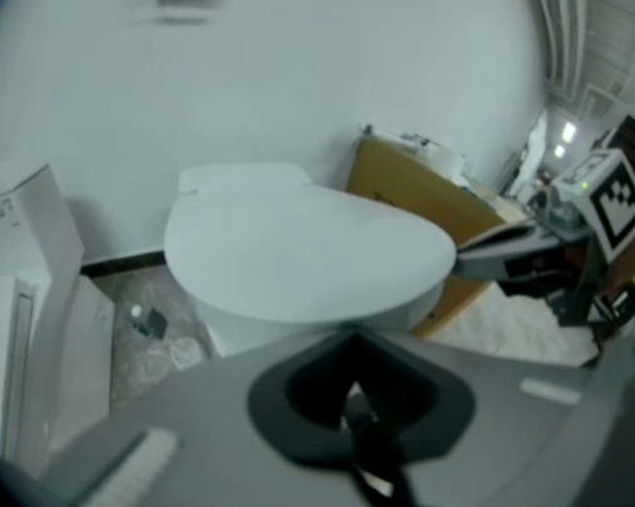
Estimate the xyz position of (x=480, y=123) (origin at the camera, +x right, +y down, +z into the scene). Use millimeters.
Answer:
(1355, -1113, 1010)

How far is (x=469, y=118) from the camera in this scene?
92.6 centimetres

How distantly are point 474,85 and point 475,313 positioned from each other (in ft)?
5.160

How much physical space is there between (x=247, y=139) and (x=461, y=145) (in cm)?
160.5

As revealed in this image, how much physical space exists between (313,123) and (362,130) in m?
0.211

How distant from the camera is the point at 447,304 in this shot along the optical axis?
1.920 ft

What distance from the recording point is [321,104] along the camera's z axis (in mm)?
617

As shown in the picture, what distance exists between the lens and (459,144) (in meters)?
1.106

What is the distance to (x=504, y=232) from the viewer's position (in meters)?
0.137

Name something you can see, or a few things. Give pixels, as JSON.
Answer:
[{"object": "lid", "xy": [308, 252]}]

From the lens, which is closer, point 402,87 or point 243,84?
point 243,84

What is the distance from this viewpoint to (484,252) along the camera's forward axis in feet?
0.423

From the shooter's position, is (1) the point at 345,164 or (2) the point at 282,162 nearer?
(2) the point at 282,162

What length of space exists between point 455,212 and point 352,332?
0.586m

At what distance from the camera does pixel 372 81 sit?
59.6cm

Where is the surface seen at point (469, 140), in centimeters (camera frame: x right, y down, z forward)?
(127.4, -96.7, 112.0)

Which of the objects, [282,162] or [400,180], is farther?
[282,162]

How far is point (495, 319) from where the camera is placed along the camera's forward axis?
0.873 meters
